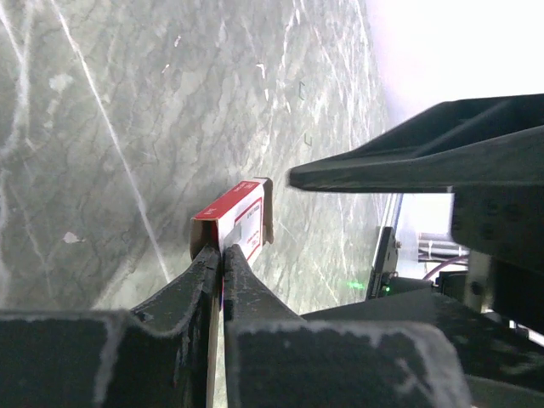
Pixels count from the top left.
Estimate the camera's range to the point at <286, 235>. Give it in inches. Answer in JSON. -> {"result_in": 10.6}
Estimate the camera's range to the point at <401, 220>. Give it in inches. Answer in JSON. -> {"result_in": 24.3}
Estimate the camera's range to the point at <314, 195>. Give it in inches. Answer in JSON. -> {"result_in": 12.4}
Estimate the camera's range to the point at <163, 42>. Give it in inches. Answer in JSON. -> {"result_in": 6.4}
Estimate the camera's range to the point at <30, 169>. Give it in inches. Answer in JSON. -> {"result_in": 4.4}
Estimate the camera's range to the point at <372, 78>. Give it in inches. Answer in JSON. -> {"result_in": 18.6}
